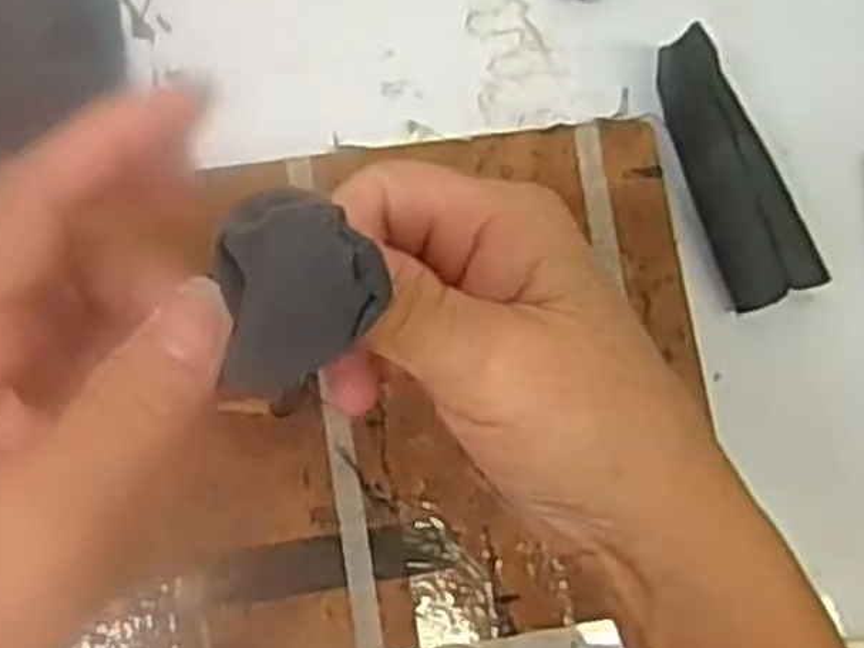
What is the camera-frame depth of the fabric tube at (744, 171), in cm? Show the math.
Edge pixels: (665, 45), (784, 298)
Physical size parallel to the image plane ≈ 10.3 cm
Size in the image = √((784 − 665)² + (298 − 45)²) = 280 px
Focal length ≈ 1090 px
Distance from the camera = focal length × physical size / size in the image = 1090 × 10.3 / 280 = 40.1 cm
